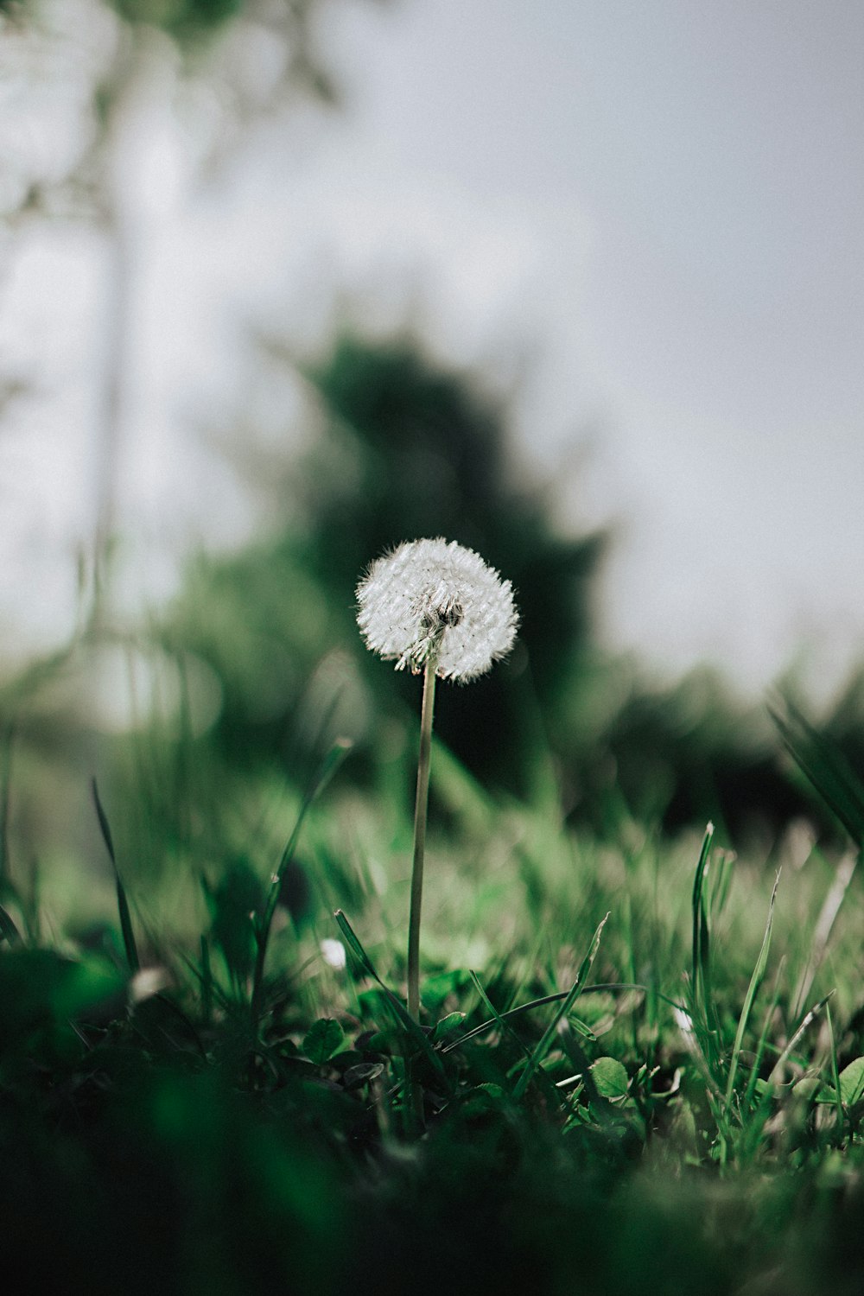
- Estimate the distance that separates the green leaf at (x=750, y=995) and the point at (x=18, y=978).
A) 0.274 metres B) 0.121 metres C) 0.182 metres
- C
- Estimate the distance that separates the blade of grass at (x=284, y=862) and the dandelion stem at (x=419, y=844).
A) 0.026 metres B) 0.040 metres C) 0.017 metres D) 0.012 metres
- B
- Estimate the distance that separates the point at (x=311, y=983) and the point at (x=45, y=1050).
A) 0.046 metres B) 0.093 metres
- B
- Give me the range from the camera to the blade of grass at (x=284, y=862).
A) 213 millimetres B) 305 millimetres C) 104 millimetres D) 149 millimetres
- B
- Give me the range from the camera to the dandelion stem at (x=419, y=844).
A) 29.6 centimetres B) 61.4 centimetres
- A
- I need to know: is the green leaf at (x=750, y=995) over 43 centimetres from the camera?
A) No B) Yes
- A
